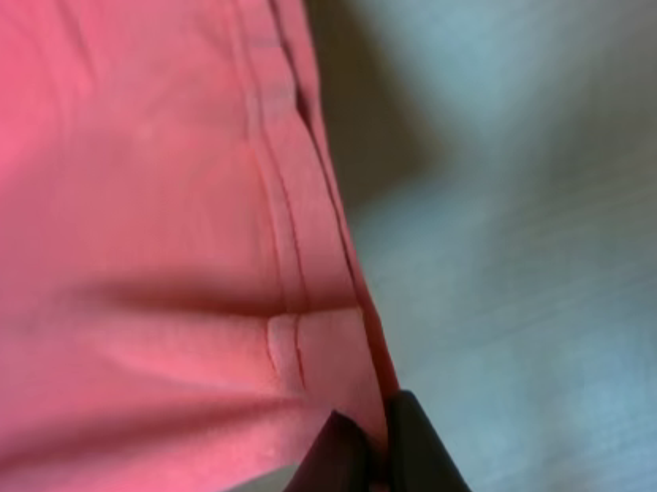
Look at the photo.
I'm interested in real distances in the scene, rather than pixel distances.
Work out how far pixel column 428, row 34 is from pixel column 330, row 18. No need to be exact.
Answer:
I get 6 cm.
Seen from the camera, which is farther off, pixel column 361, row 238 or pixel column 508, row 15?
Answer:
Pixel column 361, row 238 is more distant.
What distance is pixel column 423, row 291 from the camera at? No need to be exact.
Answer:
32 cm from the camera.
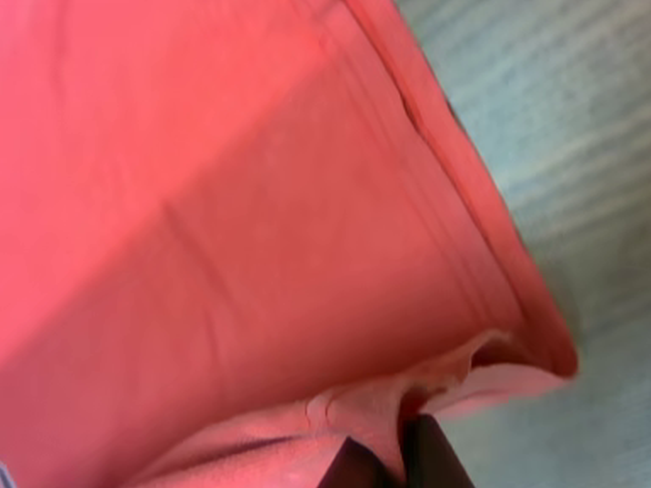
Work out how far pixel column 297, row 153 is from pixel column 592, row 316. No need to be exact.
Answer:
I get 15 cm.
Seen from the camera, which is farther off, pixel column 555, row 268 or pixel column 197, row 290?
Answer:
Pixel column 197, row 290 is more distant.
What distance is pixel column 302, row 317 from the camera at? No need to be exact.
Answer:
27 cm from the camera.
